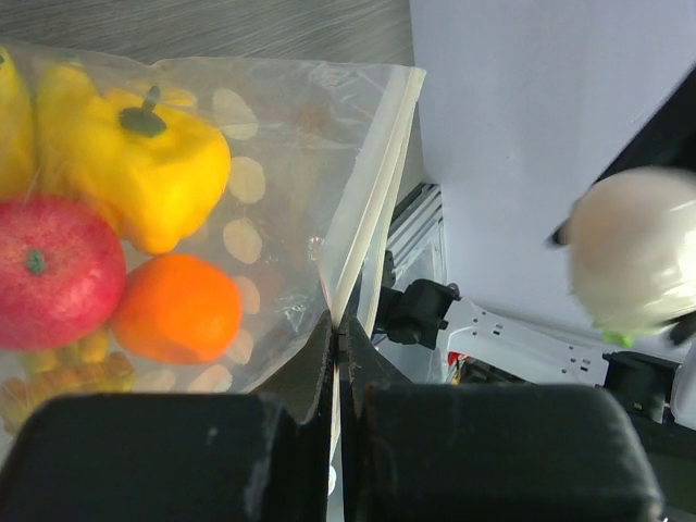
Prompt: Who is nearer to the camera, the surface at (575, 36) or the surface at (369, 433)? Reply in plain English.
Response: The surface at (369, 433) is nearer.

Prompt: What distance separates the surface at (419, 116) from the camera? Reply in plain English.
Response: I'd estimate 74.0 cm.

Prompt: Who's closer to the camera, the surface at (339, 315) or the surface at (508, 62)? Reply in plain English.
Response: The surface at (339, 315), by the look of it.

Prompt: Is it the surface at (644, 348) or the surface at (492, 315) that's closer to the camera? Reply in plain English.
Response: I'd say the surface at (492, 315).

